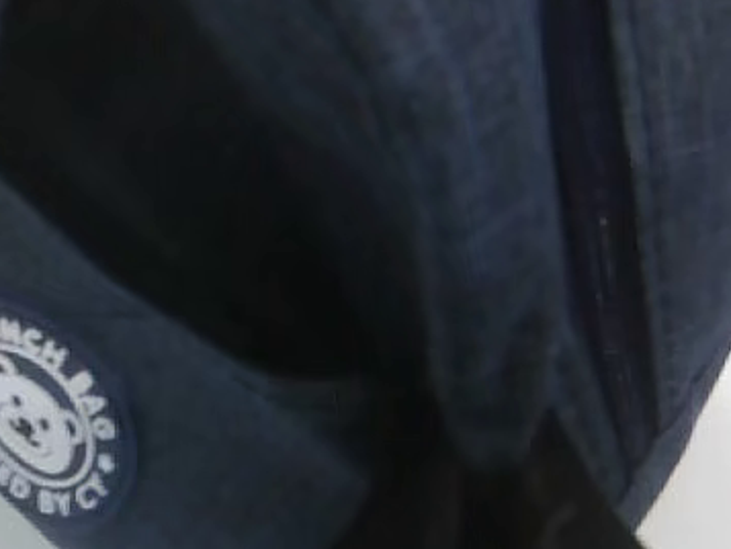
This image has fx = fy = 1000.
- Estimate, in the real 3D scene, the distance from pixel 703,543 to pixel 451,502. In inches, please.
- Approximately 6 in
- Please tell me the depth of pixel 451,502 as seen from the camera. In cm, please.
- Approximately 9 cm
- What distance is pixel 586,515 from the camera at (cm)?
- Approximately 9 cm
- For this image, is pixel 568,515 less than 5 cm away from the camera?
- No
